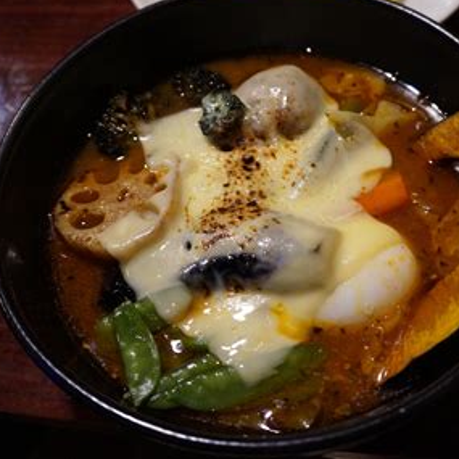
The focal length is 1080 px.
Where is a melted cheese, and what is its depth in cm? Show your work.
Pixel: (277, 189)
Edge pixels: (174, 321), (358, 128)
Apparent size = √((358 - 174)² + (321 - 128)²) = 267 px
Actual size ≈ 9.3 cm
Distance = focal length · actual size / apparent size = 1080 · 9.3 / 267 = 37.6 cm
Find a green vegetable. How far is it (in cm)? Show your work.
Pixel: (234, 387)
Edge pixels: (150, 406), (322, 359)
Apparent size = √((322 - 150)² + (406 - 359)²) = 178 px
Actual size ≈ 5.7 cm
Distance = focal length · actual size / apparent size = 1080 · 5.7 / 178 = 34.6 cm
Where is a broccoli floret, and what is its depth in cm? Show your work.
Pixel: (121, 123)
Edge pixels: (100, 150), (144, 92)
Apparent size = √((144 - 100)² + (150 - 92)²) = 73 px
Actual size ≈ 2.7 cm
Distance = focal length · actual size / apparent size = 1080 · 2.7 / 73 = 39.9 cm
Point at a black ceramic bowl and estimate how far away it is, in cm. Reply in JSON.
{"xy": [192, 45], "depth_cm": 42.4}
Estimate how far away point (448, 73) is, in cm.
39.8
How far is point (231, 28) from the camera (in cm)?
42.1
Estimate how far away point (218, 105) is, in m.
0.388
